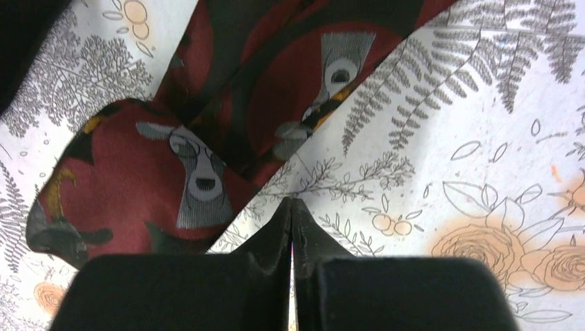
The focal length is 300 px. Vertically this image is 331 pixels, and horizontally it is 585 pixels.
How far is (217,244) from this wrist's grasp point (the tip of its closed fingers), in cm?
5.6

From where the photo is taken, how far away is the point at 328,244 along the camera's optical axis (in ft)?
0.289

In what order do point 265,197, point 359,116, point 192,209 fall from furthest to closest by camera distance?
point 265,197, point 359,116, point 192,209

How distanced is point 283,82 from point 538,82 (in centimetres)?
9.7

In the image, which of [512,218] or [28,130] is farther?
[28,130]

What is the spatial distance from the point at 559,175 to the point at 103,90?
0.213 metres

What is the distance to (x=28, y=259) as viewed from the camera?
0.214 m

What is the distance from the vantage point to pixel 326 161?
0.461 ft

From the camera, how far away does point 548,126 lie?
11.6cm

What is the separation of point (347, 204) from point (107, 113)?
110mm

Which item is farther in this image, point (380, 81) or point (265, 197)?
point (265, 197)

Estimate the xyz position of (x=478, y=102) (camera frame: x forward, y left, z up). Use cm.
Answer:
(11.8, -7.3, 2.7)

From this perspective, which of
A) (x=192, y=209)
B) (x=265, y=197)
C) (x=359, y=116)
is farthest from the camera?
(x=265, y=197)

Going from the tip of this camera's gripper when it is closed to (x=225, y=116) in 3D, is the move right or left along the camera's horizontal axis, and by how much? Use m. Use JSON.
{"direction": "left", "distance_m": 0.029}

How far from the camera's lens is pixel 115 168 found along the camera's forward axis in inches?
4.14

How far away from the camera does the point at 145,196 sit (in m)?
0.105

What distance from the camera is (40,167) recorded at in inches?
7.00

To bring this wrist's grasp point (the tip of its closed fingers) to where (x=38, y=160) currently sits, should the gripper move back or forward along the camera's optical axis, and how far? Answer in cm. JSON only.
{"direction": "forward", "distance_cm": 2.6}

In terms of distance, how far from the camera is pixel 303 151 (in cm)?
14.1

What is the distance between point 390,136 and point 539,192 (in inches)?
2.67

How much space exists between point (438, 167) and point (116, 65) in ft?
0.518

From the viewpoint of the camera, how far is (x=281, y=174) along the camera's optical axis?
148 millimetres

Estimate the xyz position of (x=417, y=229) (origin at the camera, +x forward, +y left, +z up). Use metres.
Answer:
(0.144, -0.059, -0.029)

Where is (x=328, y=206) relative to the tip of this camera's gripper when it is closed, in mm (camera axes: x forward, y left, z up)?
(0, -17, 0)

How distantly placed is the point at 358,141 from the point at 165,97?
92 millimetres

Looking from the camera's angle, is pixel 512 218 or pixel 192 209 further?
pixel 512 218

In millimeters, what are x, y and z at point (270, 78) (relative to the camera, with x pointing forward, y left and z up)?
(120, 10, 37)
